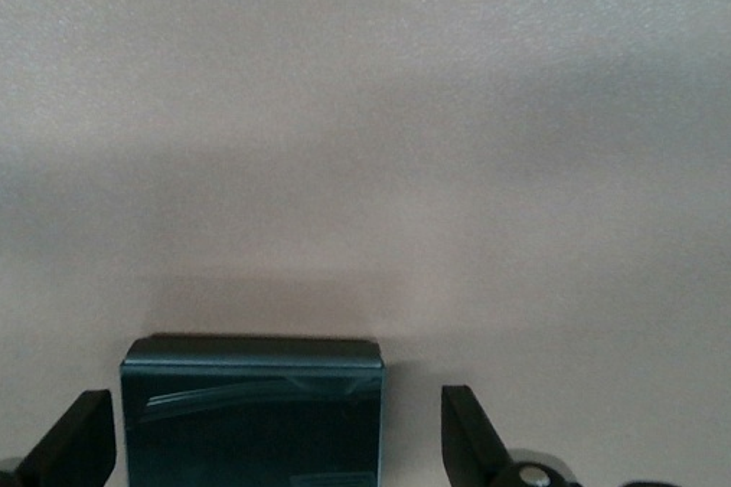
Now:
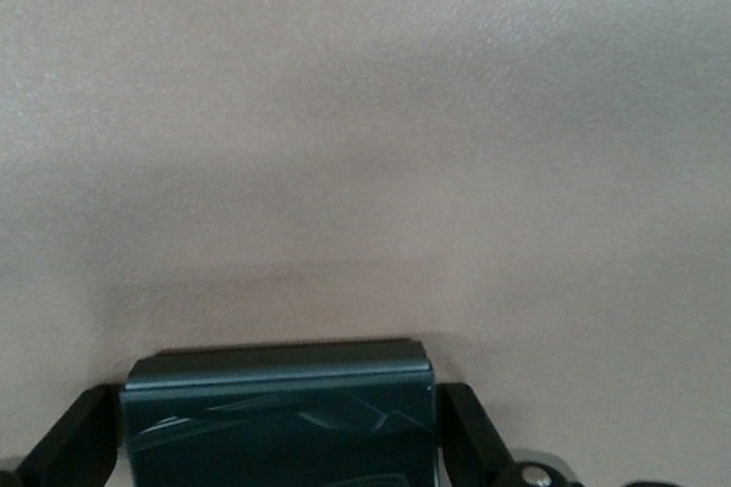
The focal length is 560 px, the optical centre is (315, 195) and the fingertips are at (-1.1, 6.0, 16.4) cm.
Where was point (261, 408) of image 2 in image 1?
[239, 394]
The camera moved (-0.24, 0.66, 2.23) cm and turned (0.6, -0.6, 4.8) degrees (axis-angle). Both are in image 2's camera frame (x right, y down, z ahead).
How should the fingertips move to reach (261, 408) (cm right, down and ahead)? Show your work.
Same point in image 1: (239, 394)
Lens distortion: small
Without the rotation = (239, 394) rotated by (-0.6, 0.6, -4.8) degrees = (262, 406)
Parallax in y = 406 - 408 = -2 px, too small to triangulate
Depth by eye: about 12.5 cm
Right of the camera = (x - centre x) * depth / focal length = (261 - 315) * 12.5 / 560 = -1.2 cm
Down from the camera = (y - centre y) * depth / focal length = (408 - 195) * 12.5 / 560 = 4.8 cm
From the fingertips = (right, down, depth) - fingertips = (-1.2, 4.8, 12.5) - (-1.1, 6.0, 16.4) = (-0.1, -1.2, -3.9) cm
Between the fingers? maybe
